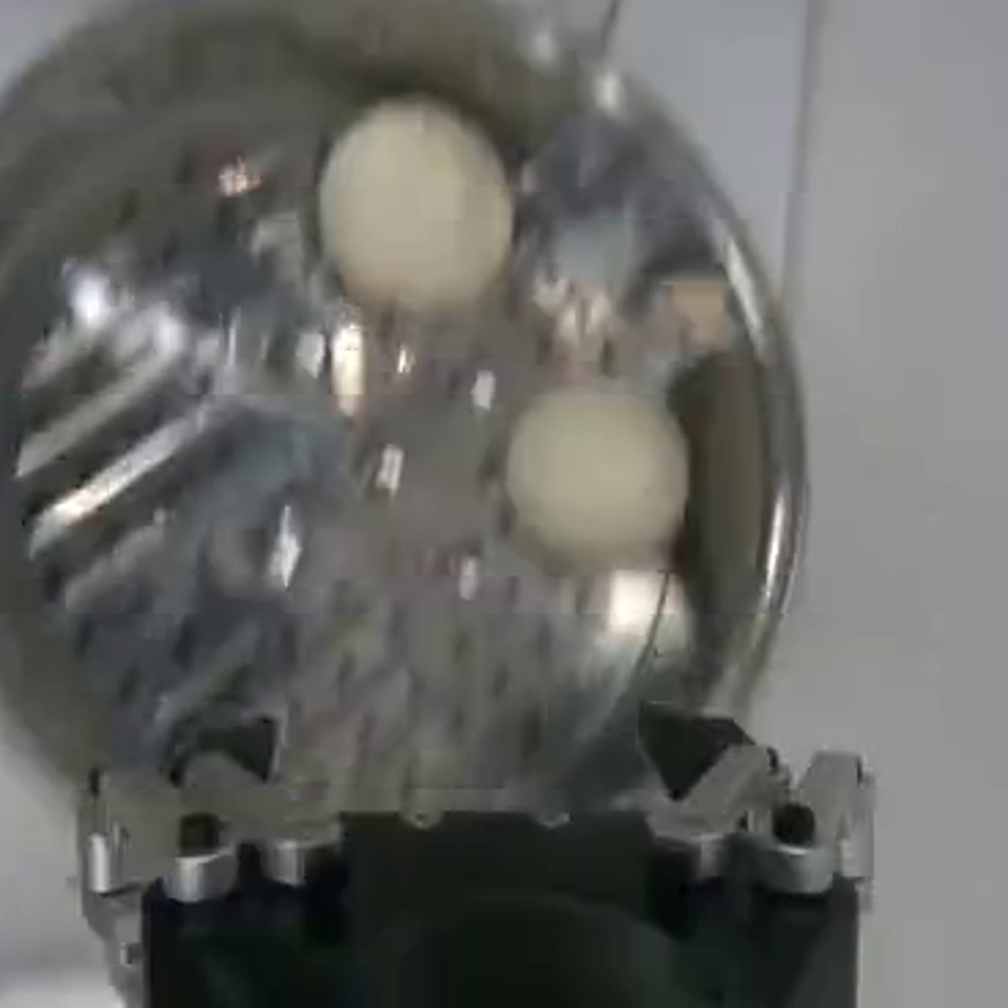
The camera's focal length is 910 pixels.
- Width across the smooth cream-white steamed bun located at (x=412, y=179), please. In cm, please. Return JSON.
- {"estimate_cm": 7.0}
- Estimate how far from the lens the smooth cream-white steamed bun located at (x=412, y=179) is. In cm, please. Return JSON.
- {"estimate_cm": 31.4}
